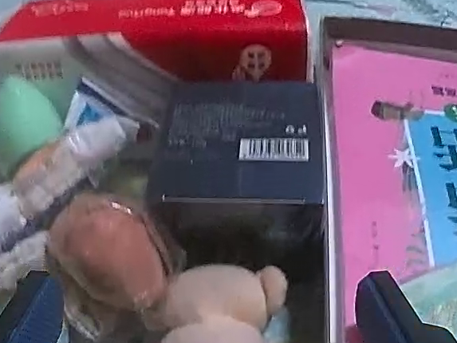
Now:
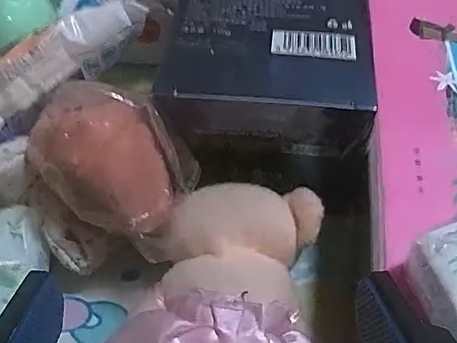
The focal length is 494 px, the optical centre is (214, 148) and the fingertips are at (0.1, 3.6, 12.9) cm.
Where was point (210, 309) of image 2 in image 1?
out of view
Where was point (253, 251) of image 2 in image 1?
[230, 318]
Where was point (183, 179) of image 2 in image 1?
[173, 265]
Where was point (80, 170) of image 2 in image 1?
[92, 259]
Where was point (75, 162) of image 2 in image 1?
[87, 253]
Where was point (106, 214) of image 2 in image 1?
[113, 294]
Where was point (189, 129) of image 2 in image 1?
[176, 225]
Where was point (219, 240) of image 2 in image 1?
[204, 310]
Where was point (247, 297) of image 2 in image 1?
out of view
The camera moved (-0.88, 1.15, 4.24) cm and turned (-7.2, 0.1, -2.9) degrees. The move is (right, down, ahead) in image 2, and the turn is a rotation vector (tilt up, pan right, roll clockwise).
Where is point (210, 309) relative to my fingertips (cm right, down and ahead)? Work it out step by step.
Same point in image 1: out of view, so can't triangulate
Depth by eye ~ 13.5 cm
Right of the camera ~ -0.1 cm
Down from the camera ~ 4.6 cm
Offset = (right, down, depth) - fingertips = (-0.1, 4.6, 13.5) - (0.1, 3.6, 12.9) = (-0.2, 1.0, 0.6) cm
Is that point where the fingertips would close? maybe
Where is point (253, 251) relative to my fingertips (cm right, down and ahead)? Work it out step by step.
Same point in image 1: (230, 318)
Lens distortion: small
Without the rotation = (230, 318) rotated by (7.2, -0.1, 2.9) degrees = (222, 252)
Disparity in x = 222 - 253 = -31 px
Pixels from centre = 222 - 214 = 8 px
Depth = (focal length * move right - pixels from centre * move ahead) / disparity = (494 * (-0.88) - 8 * 4.24) / (-31) = (-434.72 - 33.92) / (-31) = -468.64 / (-31) = 15.1 cm
Right of the camera = (x - centre x) * depth / focal length = (253 - 214) * 15.1 / 494 = 1.2 cm
Down from the camera = (y - centre y) * depth / focal length = (251 - 148) * 15.1 / 494 = 3.1 cm
Offset = (right, down, depth) - fingertips = (1.2, 3.1, 15.1) - (0.1, 3.6, 12.9) = (1.1, -0.5, 2.2) cm
Is that point where the fingertips would close? no
